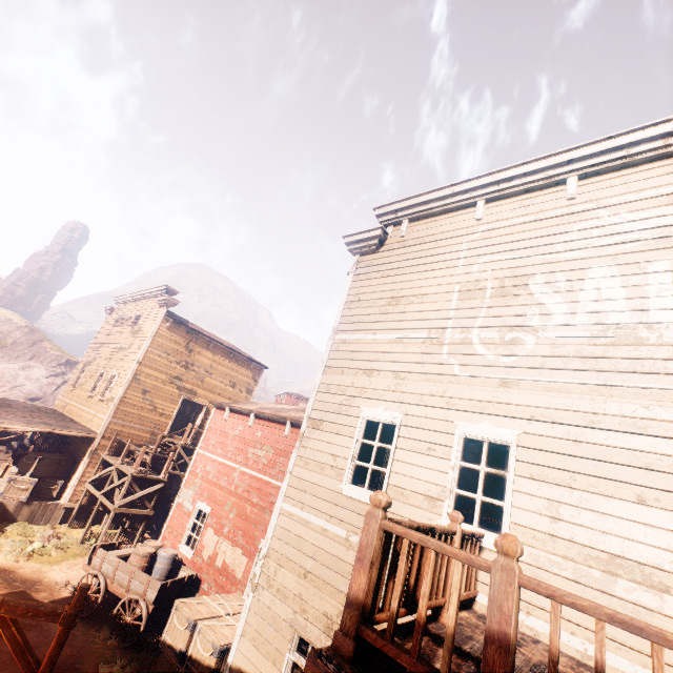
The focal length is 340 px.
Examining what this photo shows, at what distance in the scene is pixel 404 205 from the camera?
8805 mm

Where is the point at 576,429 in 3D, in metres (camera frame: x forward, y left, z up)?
(4.80, -3.43, -1.33)

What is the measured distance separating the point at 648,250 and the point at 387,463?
5.70 m

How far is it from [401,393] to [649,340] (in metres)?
3.86

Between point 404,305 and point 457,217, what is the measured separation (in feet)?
8.21

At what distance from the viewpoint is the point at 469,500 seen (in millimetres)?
15773

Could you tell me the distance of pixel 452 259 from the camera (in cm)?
748

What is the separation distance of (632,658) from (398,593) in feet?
11.1

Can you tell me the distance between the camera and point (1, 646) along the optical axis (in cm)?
805

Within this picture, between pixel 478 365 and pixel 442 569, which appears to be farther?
pixel 478 365

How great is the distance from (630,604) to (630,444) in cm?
180

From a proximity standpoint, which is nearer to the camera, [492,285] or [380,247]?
[492,285]

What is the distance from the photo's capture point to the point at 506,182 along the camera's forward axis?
7305mm

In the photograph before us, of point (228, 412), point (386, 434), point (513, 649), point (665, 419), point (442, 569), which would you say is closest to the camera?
point (513, 649)

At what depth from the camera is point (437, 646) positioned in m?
3.05

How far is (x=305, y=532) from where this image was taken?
6594mm

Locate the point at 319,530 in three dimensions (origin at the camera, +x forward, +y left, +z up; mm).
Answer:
(6438, 332, -3712)

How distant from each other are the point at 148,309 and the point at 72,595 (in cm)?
1469

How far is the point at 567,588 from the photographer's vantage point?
4148 millimetres

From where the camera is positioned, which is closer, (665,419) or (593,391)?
(665,419)

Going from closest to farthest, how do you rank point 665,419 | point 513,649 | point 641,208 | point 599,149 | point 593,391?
point 513,649 < point 665,419 < point 593,391 < point 641,208 < point 599,149

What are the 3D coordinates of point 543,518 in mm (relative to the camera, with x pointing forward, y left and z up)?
(4582, -2814, -2484)

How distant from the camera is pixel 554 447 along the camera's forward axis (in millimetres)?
4855
